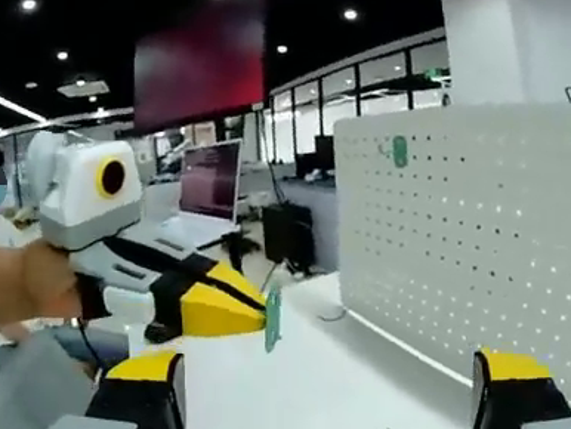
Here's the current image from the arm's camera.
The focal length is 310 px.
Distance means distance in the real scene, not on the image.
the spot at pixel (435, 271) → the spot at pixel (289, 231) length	93.3 inches
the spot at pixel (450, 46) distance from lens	89.9 inches
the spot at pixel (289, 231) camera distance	107.9 inches
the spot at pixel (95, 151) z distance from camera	6.7 inches
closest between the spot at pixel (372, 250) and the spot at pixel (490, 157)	The spot at pixel (490, 157)
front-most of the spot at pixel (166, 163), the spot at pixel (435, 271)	The spot at pixel (435, 271)
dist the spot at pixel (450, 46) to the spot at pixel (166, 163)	173.0 inches
